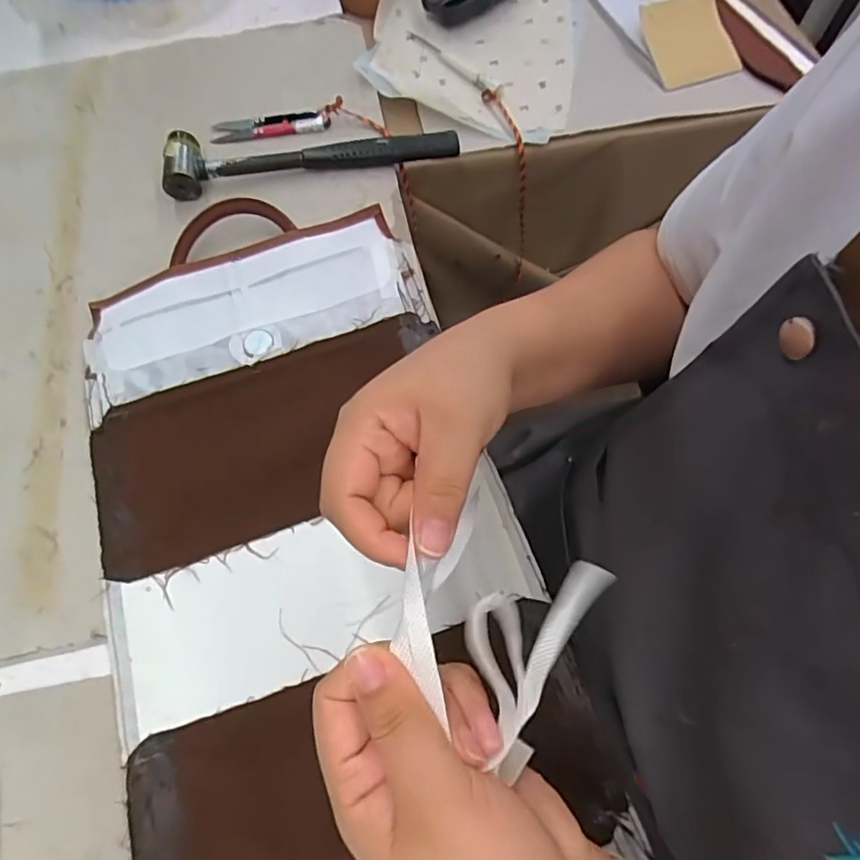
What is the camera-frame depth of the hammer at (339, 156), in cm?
46.6
